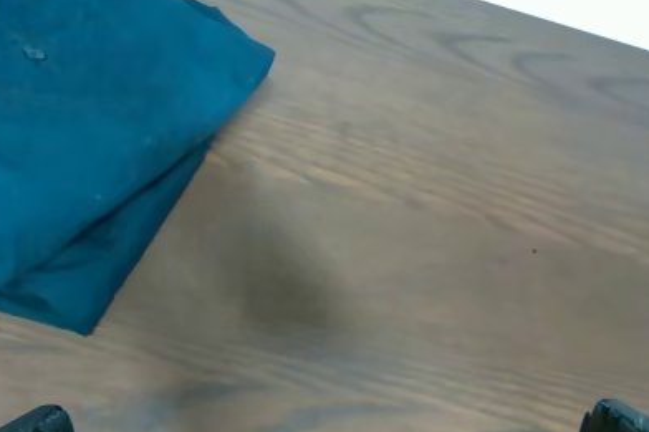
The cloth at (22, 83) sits 370 millimetres from the camera.
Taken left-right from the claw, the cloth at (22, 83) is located 214 millimetres to the left.
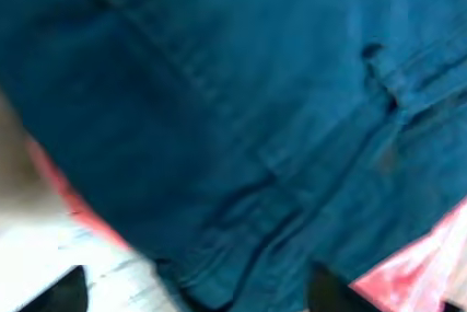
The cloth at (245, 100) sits 131 millimetres from the camera.
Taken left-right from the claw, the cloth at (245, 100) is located 18 millimetres to the right.
